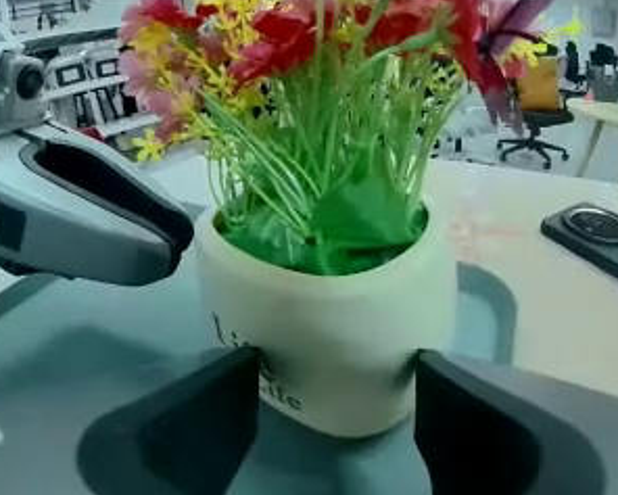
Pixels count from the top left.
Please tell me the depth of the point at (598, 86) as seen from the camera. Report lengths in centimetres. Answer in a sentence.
The point at (598, 86) is at a depth of 98.5 centimetres.
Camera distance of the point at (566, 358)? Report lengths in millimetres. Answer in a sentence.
The point at (566, 358) lies at roughly 136 millimetres from the camera.
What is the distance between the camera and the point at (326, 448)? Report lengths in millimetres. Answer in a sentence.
Along the camera's viewing axis, the point at (326, 448) is 127 millimetres out.
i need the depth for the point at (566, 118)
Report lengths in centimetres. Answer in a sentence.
The point at (566, 118) is at a depth of 190.6 centimetres.
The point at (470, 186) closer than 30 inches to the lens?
Yes.
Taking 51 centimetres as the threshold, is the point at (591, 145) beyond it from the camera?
Yes.
